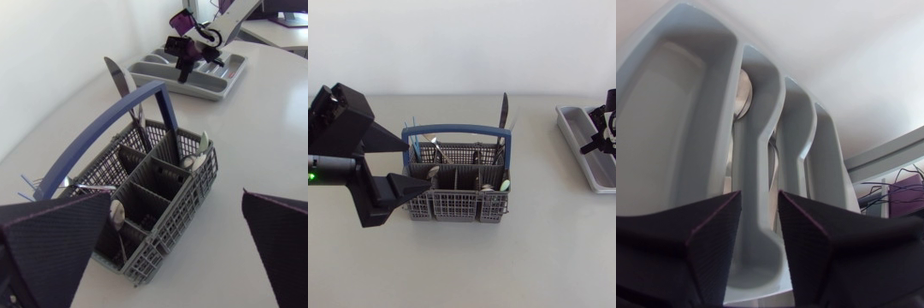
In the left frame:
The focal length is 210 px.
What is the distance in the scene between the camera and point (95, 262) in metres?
0.328

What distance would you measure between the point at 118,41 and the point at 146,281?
912mm

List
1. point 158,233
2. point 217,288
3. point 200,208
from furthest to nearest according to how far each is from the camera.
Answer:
point 200,208, point 217,288, point 158,233

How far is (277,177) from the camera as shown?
0.358m

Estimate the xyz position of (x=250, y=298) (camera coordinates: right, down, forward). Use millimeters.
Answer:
(133, 216, 235)

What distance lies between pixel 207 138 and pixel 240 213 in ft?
0.501

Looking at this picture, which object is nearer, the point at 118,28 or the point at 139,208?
the point at 139,208

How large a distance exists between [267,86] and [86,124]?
1.835ft

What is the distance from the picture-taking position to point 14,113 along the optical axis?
0.594m

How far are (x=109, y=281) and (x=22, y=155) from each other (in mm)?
477

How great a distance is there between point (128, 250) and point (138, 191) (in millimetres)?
106

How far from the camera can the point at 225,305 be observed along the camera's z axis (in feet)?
0.785

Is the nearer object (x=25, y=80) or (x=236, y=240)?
(x=236, y=240)

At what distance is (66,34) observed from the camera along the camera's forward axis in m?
0.643

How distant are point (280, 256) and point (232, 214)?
293 millimetres

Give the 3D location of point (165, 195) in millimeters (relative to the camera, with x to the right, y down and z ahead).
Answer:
(19, 69, 356)

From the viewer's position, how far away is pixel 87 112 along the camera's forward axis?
0.645m

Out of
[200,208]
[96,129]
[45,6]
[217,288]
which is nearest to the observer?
[96,129]

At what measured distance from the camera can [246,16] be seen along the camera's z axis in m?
0.343

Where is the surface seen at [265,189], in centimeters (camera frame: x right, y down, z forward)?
(20.2, 6.9, 34.9)

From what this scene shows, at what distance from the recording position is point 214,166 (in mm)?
331

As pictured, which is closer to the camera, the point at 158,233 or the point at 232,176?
the point at 158,233

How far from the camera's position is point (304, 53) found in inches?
60.11
